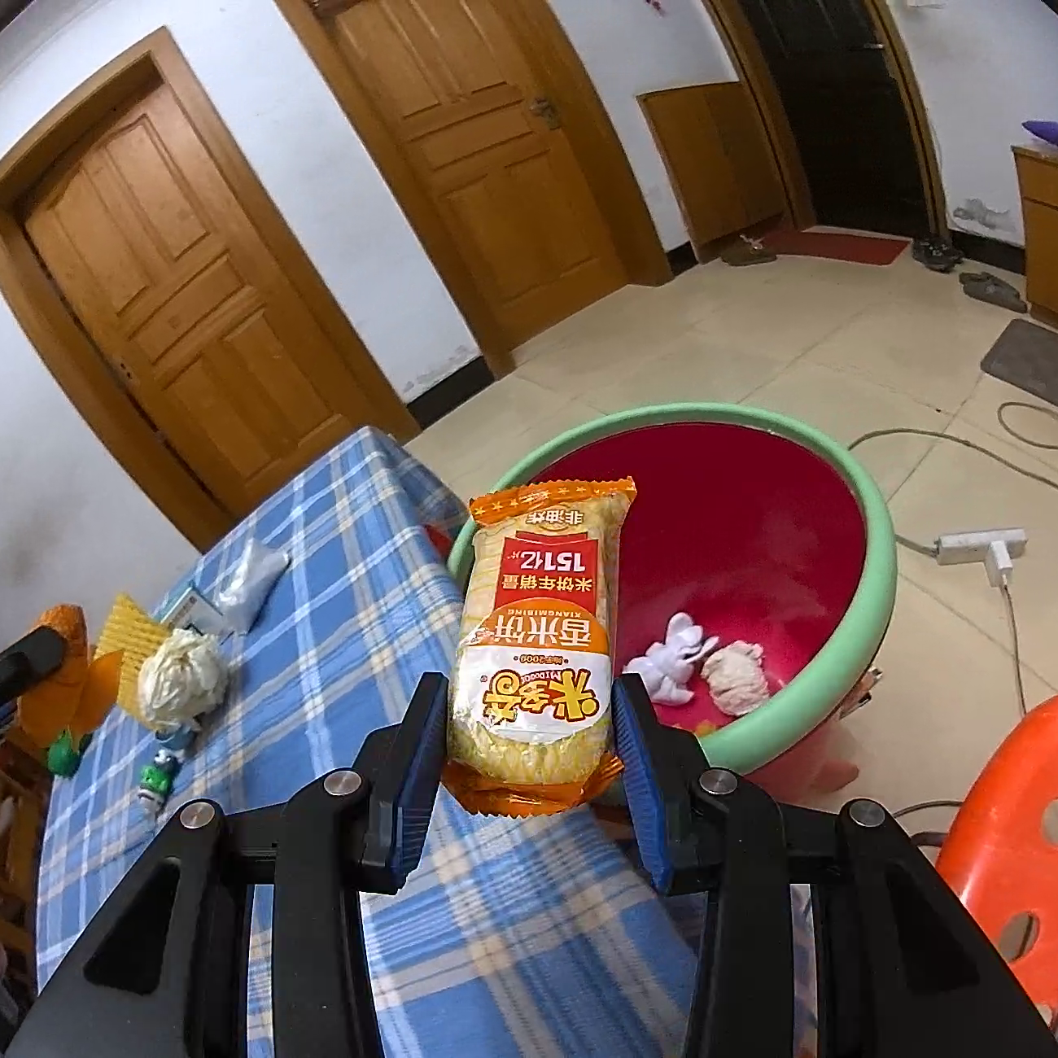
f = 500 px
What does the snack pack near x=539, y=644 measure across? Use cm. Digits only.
3.6
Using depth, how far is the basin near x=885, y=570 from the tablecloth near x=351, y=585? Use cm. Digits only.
28.8
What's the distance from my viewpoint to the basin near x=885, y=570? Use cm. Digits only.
16.3
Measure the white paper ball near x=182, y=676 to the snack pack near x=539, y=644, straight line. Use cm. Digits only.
25.4
